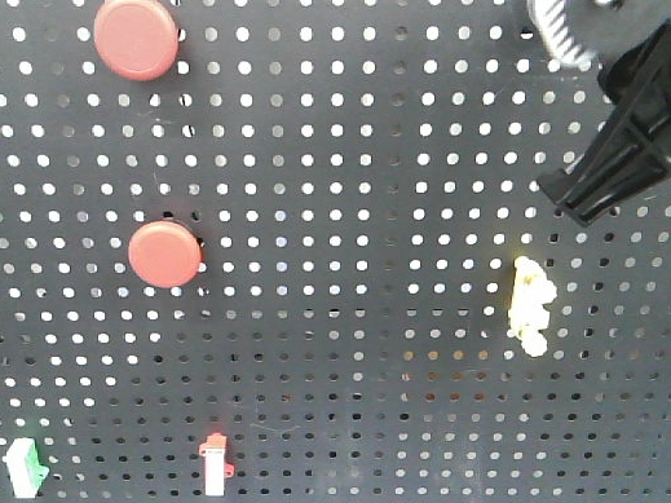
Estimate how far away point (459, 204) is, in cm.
35.9
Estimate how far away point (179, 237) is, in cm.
34.1
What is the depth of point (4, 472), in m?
0.443
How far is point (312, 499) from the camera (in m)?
0.456
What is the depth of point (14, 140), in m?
0.340
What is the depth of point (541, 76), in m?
0.331
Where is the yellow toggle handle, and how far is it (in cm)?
(535, 288), 34.4 cm
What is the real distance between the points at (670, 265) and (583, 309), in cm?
5.5
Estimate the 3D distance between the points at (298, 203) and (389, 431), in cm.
16.9
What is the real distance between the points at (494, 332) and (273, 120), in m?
0.186
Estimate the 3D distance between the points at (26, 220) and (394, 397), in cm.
24.8
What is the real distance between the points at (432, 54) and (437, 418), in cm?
22.6
